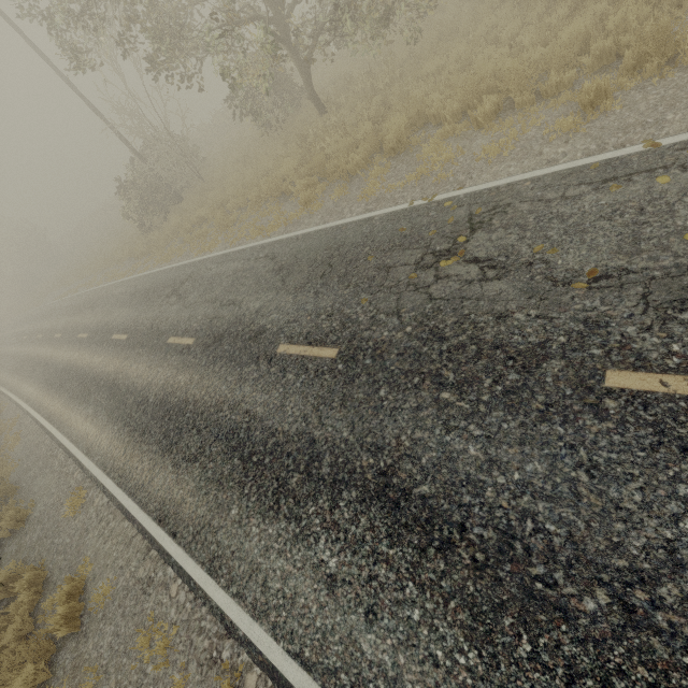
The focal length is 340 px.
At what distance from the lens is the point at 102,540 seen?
682 cm

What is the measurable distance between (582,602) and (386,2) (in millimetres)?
14826

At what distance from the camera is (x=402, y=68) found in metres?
12.3

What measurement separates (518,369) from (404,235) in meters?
3.58

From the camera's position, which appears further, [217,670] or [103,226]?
[103,226]

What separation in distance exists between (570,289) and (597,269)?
1.16 ft

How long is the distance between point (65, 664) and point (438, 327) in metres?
7.95

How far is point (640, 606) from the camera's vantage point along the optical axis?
2.43 meters

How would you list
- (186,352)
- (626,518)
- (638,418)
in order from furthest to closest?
(186,352), (638,418), (626,518)

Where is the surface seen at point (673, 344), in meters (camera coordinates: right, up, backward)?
(3.00, 0.00, -3.13)

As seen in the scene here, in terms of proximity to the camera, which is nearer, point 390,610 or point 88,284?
point 390,610

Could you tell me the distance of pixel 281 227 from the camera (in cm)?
1053

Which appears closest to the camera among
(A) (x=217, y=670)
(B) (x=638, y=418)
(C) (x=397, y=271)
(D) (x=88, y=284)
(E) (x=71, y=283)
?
(B) (x=638, y=418)

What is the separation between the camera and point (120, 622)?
5367 millimetres

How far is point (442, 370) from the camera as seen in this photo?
4.32 m

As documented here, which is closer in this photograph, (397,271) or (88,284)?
(397,271)

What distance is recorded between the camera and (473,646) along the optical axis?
2814 mm

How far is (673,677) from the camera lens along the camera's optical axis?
2.20 metres

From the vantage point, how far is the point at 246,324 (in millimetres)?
7797

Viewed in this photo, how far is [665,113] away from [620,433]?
5.04 m

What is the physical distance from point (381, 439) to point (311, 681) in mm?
2436

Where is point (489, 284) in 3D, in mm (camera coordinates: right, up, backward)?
(1975, 809, -4664)
